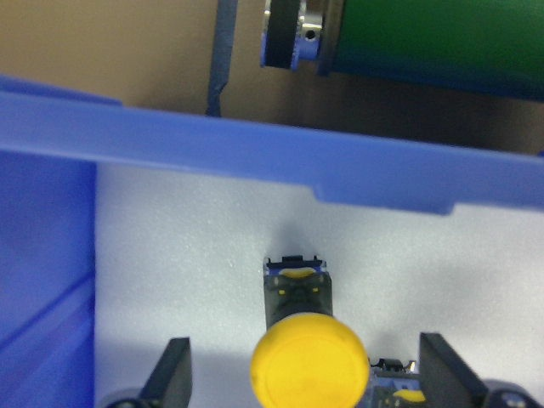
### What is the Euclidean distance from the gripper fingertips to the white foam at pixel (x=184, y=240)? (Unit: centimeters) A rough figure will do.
roughly 8 centimeters

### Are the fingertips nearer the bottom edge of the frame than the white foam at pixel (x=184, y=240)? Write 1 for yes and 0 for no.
1

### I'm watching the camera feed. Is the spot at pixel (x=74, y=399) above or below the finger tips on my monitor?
below

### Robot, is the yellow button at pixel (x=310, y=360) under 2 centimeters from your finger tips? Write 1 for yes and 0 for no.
0

